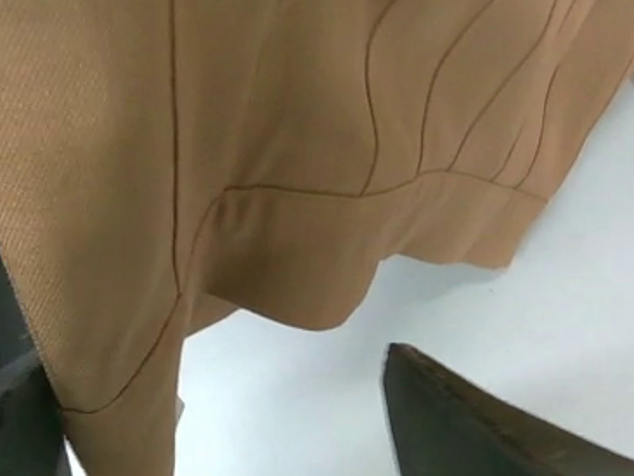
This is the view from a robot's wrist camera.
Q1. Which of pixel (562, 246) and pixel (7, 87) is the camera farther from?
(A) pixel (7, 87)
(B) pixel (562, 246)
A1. B

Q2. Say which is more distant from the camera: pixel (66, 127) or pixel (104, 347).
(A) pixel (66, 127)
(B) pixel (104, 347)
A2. B

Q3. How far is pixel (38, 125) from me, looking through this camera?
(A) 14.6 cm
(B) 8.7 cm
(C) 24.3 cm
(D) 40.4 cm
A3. B

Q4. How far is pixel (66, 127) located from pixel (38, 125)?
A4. 0.4 cm

